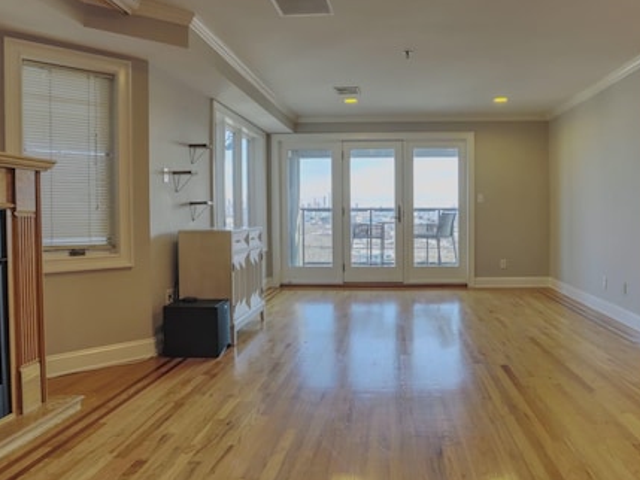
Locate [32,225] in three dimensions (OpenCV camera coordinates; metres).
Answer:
(-1.36, -0.07, 2.56)

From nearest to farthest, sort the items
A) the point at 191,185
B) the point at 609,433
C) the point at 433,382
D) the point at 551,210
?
the point at 609,433 → the point at 433,382 → the point at 191,185 → the point at 551,210

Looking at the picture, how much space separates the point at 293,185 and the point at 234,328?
325 centimetres

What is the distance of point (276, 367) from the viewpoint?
11.2 ft

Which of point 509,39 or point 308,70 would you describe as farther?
point 308,70

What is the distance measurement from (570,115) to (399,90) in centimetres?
214

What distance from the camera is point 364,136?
6699mm

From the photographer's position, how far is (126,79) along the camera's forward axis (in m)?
3.52

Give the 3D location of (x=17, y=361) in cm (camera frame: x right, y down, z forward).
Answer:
(-138, 56, 250)

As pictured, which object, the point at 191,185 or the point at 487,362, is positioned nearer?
the point at 487,362

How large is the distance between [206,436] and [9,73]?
7.84ft

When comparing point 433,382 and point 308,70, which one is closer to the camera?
point 433,382

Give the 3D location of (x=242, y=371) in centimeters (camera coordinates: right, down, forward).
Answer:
(-49, 85, 334)

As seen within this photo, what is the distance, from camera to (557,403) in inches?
102

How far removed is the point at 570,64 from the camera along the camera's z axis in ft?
13.5

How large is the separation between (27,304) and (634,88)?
4.60m

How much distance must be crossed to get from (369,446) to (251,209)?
14.4 ft

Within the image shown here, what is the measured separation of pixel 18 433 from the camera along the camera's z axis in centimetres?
235

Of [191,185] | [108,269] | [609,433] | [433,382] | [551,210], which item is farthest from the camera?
[551,210]

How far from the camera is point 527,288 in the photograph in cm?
643

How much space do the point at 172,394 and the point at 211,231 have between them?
4.47 ft

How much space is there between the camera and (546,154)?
6402 millimetres

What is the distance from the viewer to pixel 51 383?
10.6ft
